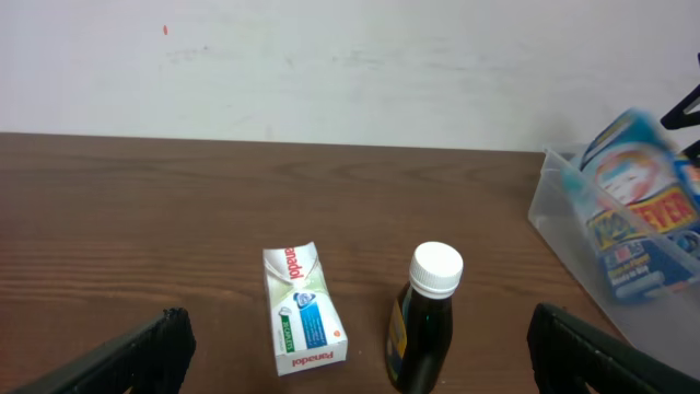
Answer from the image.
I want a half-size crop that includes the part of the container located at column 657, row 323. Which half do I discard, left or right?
left
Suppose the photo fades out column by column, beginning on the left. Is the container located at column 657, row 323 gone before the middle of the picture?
no
